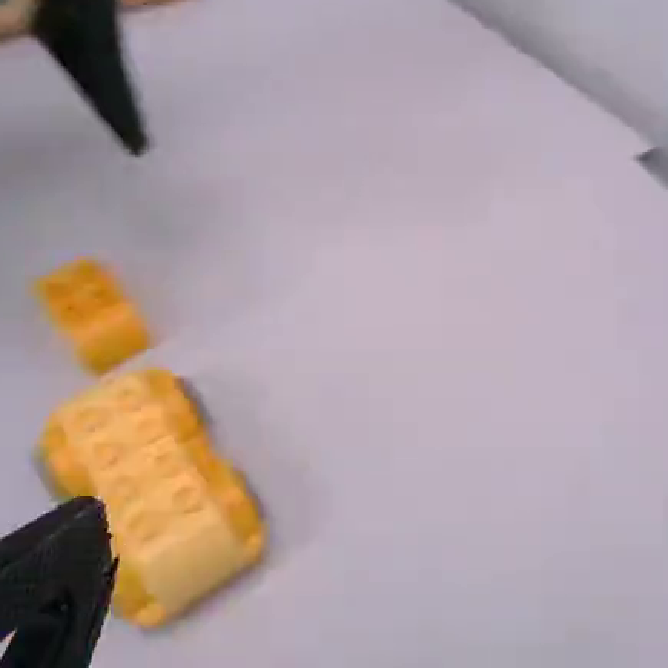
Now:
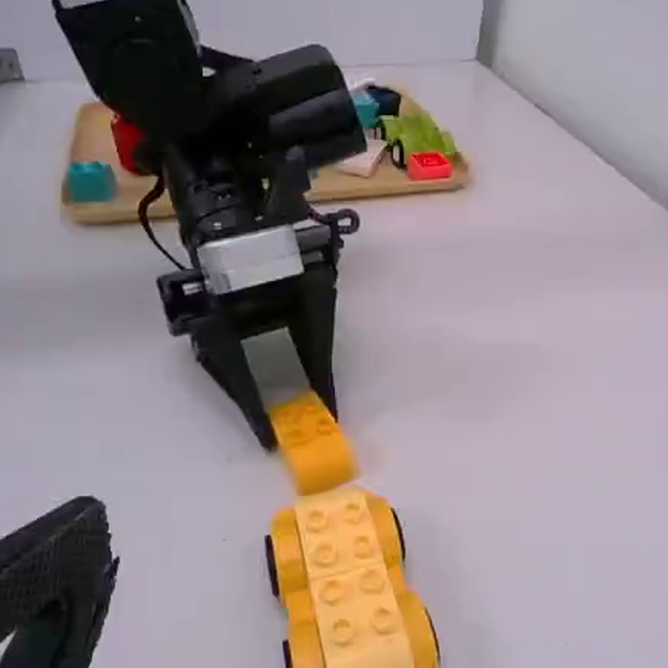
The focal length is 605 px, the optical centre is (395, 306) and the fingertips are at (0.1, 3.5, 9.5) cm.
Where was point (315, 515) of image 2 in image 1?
[87, 413]
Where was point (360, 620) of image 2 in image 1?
[160, 507]
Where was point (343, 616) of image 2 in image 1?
[140, 510]
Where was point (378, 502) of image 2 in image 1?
[159, 379]
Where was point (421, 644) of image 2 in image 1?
[235, 506]
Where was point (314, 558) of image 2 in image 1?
[93, 460]
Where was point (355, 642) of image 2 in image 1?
[159, 531]
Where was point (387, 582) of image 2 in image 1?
[185, 459]
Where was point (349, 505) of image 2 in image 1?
[125, 392]
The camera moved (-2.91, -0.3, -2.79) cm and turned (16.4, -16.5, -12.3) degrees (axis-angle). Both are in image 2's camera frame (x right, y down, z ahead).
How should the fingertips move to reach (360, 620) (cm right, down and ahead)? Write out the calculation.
Match in image 1: (160, 507)
Lens distortion: small
Corrected for the turn = (160, 507) rotated by (-16.4, 16.5, 12.3) degrees = (270, 656)
Shift in x = 270 - 360 = -90 px
Pixels from centre = 270 - 395 = -125 px
Depth = (focal length × move right - pixels from centre × move ahead) / shift = (605 × (-2.91) - (-125) × (-2.79)) / (-90) = (-1760.55 - 348.75) / (-90) = -2109.3 / (-90) = 23.4 cm
Right of the camera = (x - centre x) × depth / focal length = (360 - 395) × 23.4 / 605 = -1.4 cm
Down from the camera = (y - centre y) × depth / focal length = (620 - 306) × 23.4 / 605 = 12.1 cm
From the fingertips = (right, down, depth) - fingertips = (-1.4, 12.1, 23.4) - (0.1, 3.5, 9.5) = (-1.5, 8.6, 13.9) cm
If I closed now, would that point be between the fingertips? no
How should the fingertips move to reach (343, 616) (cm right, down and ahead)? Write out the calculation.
Match in image 1: (140, 510)
Lens distortion: small
Corrected for the turn = (140, 510) rotated by (-16.4, 16.5, 12.3) degrees = (251, 652)
Shift in x = 251 - 343 = -92 px
Pixels from centre = 251 - 395 = -144 px
Depth = (focal length × move right - pixels from centre × move ahead) / shift = (605 × (-2.91) - (-144) × (-2.79)) / (-92) = (-1760.55 - 401.76) / (-92) = -2162.31 / (-92) = 23.5 cm
Right of the camera ≈ -2.0 cm
Down from the camera ≈ 12.2 cm
From the fingertips = (right, down, depth) - fingertips = (-2.0, 12.2, 23.5) - (0.1, 3.5, 9.5) = (-2.1, 8.7, 14.0) cm
If I closed now, would that point be between the fingertips? no
